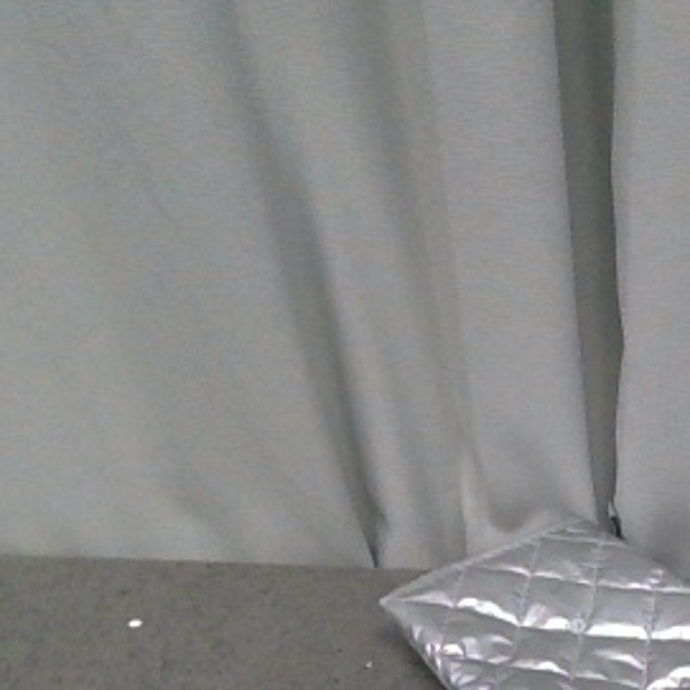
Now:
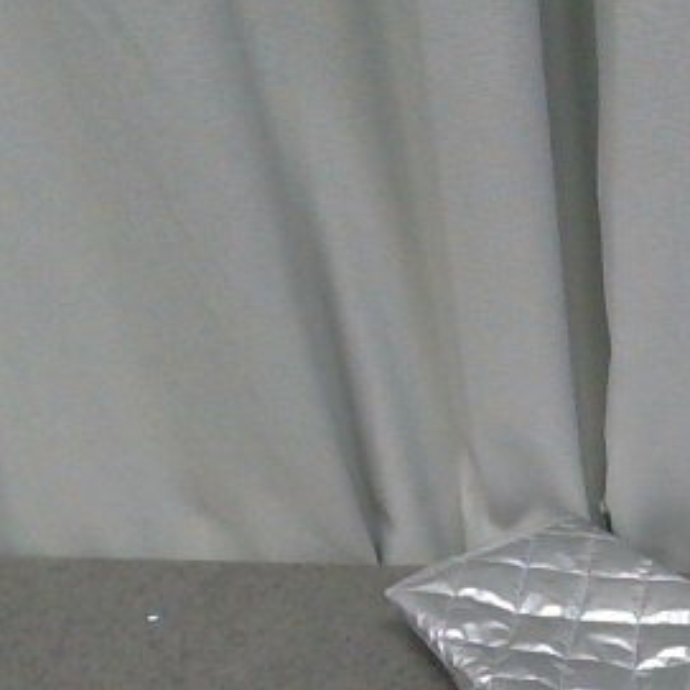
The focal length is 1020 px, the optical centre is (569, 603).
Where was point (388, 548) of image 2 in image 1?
[384, 550]
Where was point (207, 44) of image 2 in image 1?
[191, 10]
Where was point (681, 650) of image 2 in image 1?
out of view
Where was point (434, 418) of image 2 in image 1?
[434, 415]
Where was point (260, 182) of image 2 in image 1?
[250, 161]
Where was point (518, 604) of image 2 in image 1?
[521, 616]
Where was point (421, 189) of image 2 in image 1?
[422, 171]
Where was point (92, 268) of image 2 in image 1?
[70, 251]
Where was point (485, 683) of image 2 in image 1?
out of view
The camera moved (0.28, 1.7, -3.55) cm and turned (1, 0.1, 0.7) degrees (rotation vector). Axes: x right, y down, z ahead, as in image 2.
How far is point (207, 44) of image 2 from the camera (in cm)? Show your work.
In image 1: (191, 10)
Lens distortion: too large to triangulate
Depth ≈ 51.3 cm
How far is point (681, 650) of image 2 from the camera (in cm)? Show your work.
In image 1: out of view, so can't triangulate
Depth ≈ 55.4 cm
